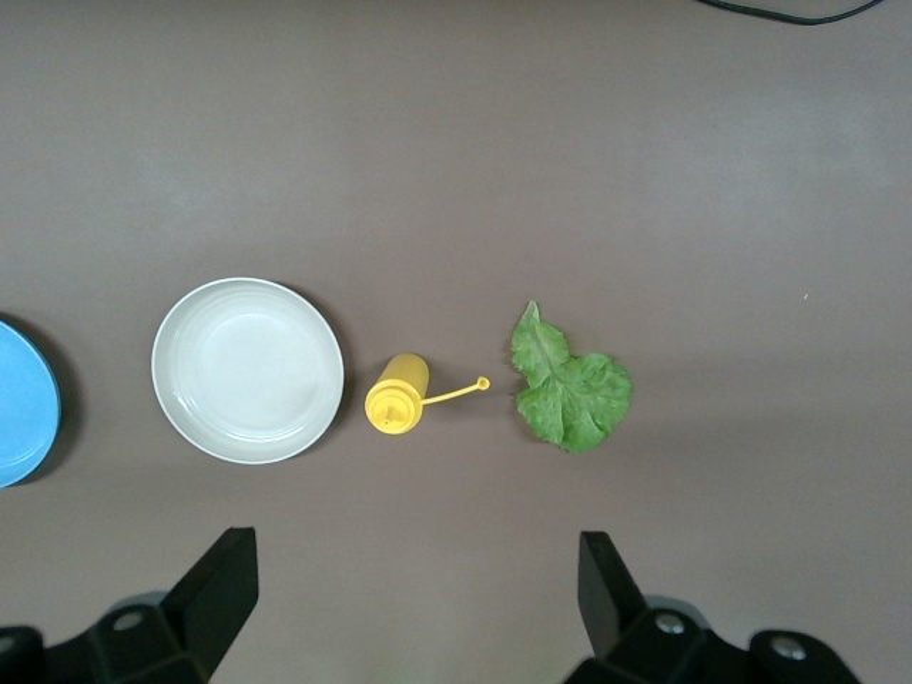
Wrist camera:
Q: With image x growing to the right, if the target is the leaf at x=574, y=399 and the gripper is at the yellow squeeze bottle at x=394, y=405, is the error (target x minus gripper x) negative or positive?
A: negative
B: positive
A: B: positive
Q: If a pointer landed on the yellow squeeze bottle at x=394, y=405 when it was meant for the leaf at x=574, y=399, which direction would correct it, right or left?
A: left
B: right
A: B: right
